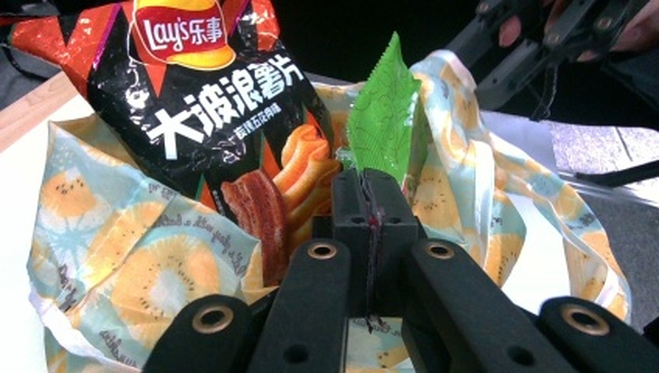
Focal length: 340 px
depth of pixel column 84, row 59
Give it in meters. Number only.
0.148
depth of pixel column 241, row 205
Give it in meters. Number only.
0.178
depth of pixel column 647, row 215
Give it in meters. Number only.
1.108
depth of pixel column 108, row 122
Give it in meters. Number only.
0.153
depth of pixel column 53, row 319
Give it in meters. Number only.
0.135
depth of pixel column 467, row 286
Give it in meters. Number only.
0.064
